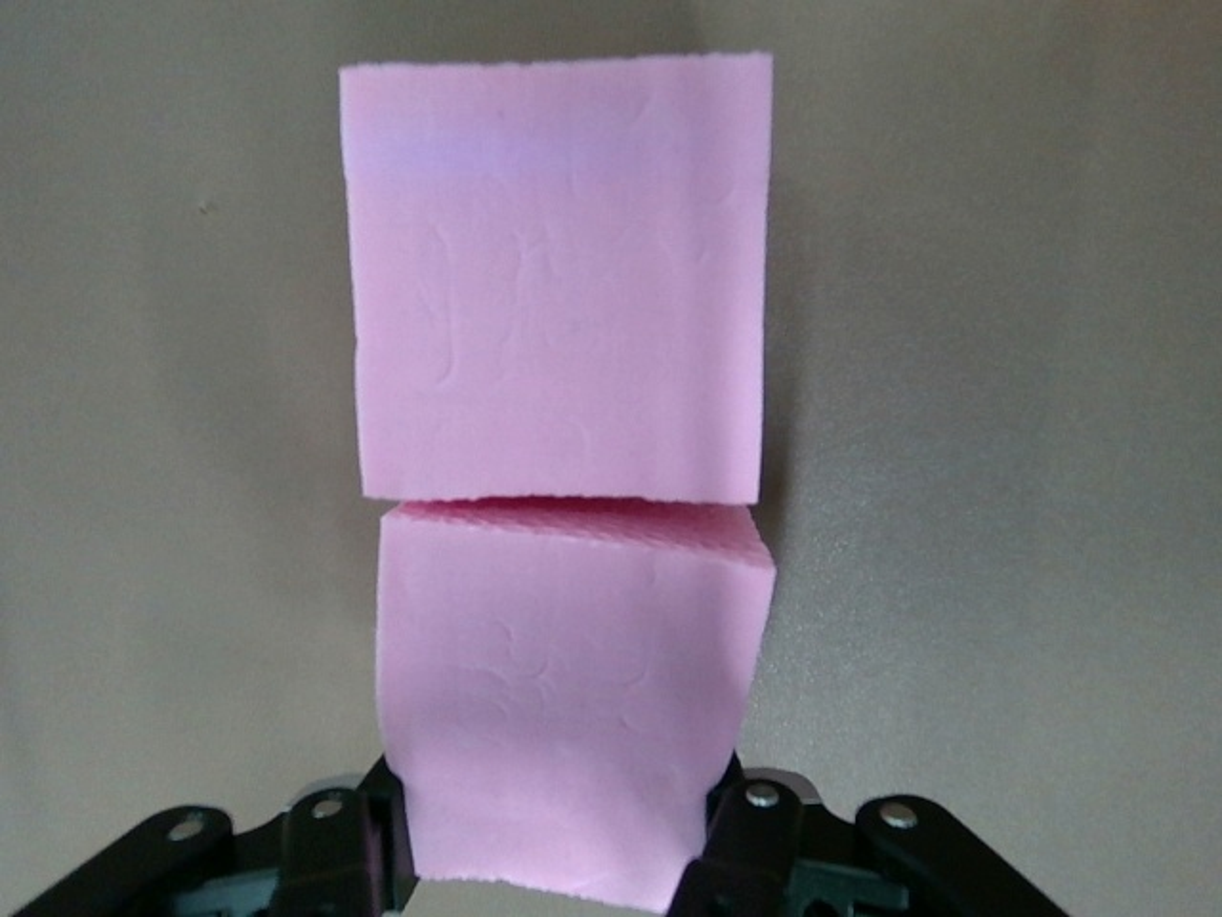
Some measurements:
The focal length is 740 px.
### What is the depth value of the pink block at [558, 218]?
10.3 centimetres

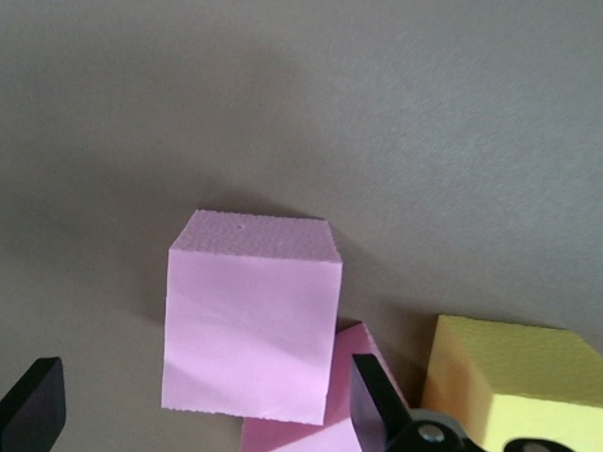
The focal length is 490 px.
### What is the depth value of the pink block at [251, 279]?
16.5 centimetres

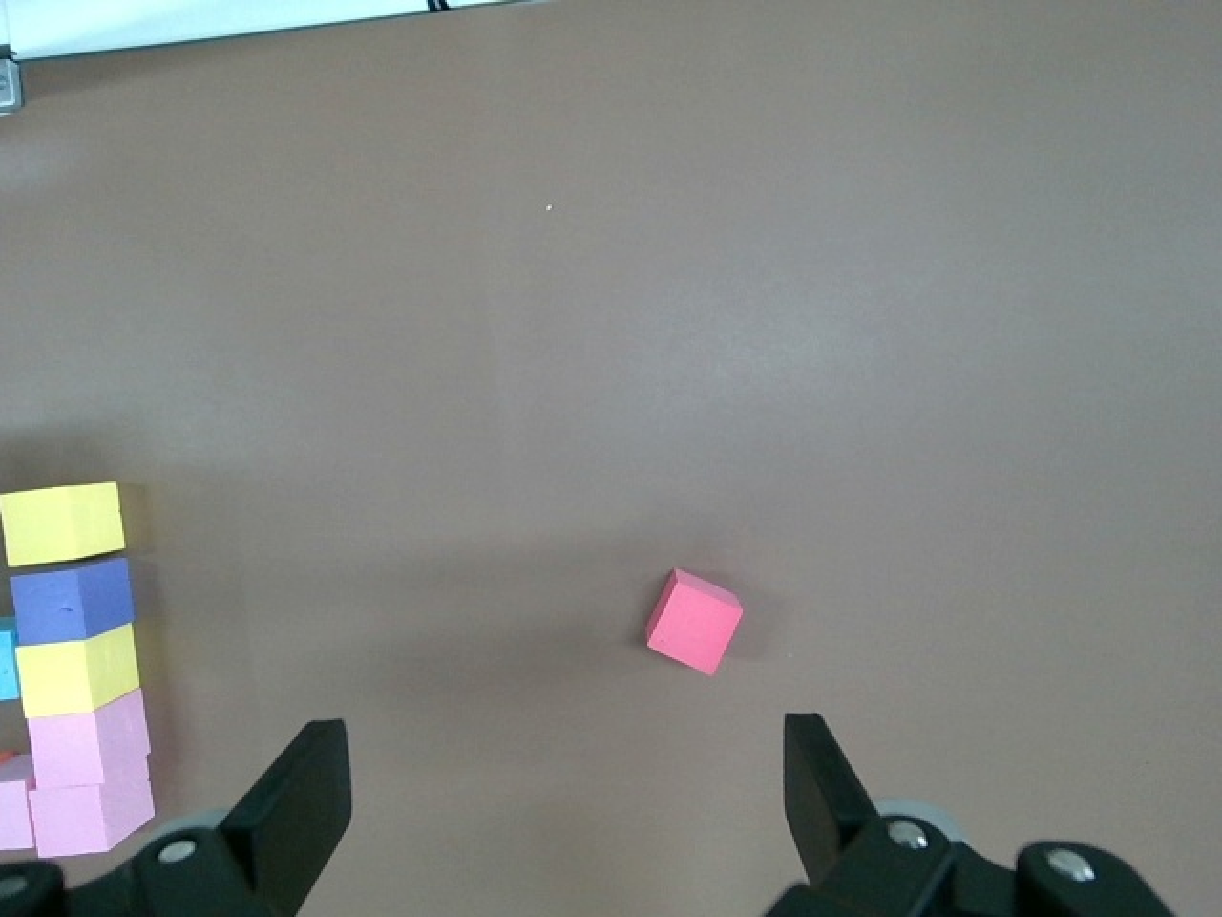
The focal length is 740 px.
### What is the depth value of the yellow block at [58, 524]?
61.2 centimetres

